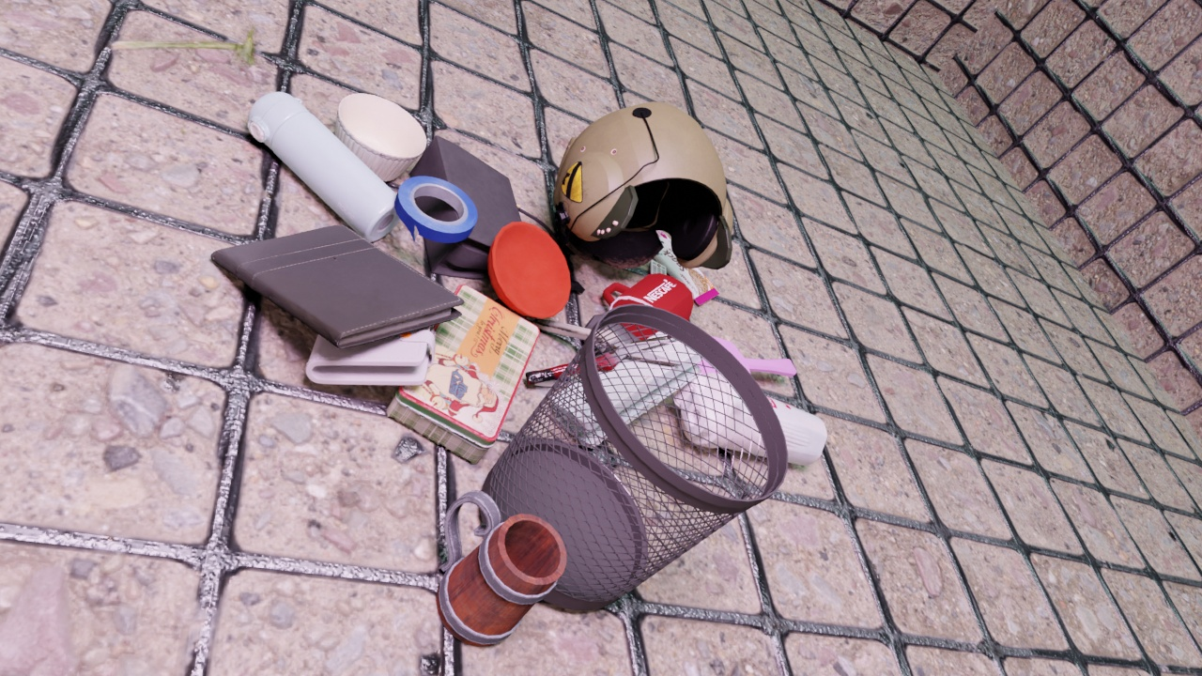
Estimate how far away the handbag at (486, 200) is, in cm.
113.4
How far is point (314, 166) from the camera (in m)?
0.984
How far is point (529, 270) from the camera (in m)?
1.021
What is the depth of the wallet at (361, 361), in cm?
87.7
